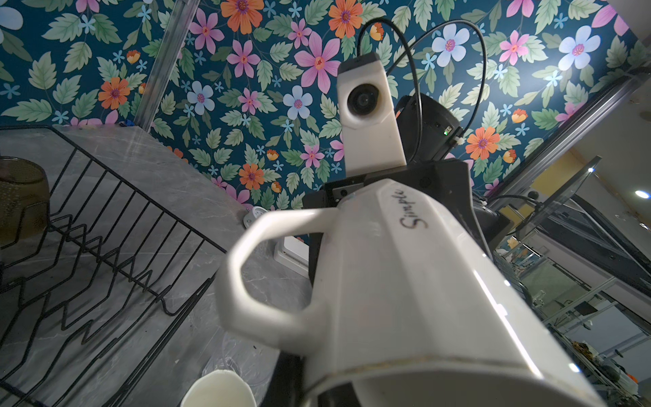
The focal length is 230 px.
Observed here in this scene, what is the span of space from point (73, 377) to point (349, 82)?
0.412 metres

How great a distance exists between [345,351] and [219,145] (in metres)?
0.786

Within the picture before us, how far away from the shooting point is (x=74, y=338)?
0.281 meters

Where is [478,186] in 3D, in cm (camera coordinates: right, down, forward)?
(51.6, -5.7, 70.2)

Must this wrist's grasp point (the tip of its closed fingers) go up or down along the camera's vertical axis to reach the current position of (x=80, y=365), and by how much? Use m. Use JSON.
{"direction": "down", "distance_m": 0.127}

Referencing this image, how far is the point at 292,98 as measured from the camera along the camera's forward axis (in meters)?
0.678

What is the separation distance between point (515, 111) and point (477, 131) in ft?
0.325

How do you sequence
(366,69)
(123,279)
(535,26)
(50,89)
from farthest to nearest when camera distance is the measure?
(535,26) → (50,89) → (123,279) → (366,69)

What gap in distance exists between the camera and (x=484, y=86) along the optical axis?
61.4 centimetres

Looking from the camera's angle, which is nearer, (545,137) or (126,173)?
(126,173)

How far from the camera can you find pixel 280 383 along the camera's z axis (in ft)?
0.208

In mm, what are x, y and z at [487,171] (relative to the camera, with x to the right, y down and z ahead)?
(528, -99, 684)

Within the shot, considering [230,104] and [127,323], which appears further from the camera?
[230,104]

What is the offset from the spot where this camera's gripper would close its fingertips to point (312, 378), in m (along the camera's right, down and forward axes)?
(0.001, -0.006, -0.030)

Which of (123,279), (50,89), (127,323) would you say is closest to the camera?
(127,323)

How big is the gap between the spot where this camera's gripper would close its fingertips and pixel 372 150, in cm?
13.0

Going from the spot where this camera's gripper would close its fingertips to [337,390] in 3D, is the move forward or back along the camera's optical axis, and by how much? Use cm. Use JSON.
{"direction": "back", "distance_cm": 3.6}

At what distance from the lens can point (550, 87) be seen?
598 mm

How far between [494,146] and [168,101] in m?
0.996

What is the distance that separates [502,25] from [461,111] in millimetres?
194

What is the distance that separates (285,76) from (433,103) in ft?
1.766

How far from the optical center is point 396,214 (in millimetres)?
91

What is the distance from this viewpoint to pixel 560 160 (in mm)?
643

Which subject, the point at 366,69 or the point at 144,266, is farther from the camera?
the point at 144,266

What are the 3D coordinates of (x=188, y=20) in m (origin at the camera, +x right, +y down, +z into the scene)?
(-0.342, -0.479, 0.626)

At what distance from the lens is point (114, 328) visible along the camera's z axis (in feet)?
1.030

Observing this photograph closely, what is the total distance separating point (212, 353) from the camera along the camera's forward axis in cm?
37.1
